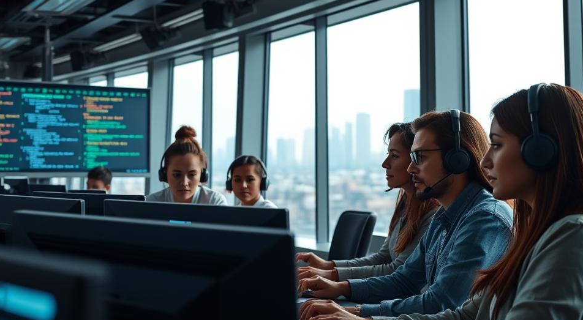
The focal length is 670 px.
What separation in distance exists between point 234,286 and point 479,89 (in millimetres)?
3846

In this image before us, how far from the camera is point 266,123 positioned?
6.34 m

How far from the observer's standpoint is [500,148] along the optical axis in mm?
1435

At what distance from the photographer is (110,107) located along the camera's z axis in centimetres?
595

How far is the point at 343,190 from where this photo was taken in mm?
5462

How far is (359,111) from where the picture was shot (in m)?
5.27

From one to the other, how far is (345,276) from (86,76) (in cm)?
794

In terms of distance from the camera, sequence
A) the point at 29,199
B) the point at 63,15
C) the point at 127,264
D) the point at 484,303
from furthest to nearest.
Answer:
the point at 63,15 → the point at 29,199 → the point at 484,303 → the point at 127,264

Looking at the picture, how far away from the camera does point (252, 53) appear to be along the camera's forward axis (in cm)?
628

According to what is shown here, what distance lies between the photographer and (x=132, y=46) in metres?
7.96

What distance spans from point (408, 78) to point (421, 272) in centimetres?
275

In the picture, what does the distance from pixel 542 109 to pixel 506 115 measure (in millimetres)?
94

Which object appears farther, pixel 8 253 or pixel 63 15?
pixel 63 15

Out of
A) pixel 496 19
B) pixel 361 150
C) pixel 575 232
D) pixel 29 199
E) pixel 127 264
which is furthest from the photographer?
pixel 361 150

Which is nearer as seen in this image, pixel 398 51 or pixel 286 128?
pixel 398 51

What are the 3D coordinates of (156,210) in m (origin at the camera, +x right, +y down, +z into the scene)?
(-0.31, 0.12, 1.57)

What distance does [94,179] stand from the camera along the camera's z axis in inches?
209

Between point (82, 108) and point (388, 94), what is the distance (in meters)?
2.65

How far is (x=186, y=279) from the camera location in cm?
81

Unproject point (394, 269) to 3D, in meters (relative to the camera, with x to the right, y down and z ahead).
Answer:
(0.39, 0.42, 2.57)

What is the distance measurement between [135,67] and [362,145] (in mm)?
4380

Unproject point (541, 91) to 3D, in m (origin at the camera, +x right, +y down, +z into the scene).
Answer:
(0.50, -0.14, 1.34)
